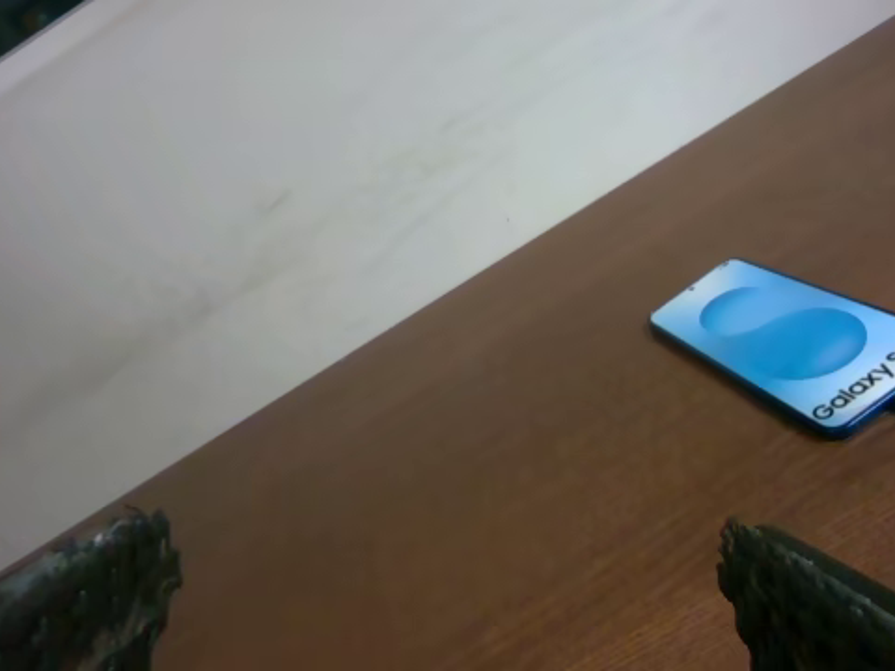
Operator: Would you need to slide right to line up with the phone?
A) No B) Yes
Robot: B
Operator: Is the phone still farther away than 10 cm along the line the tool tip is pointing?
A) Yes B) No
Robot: A
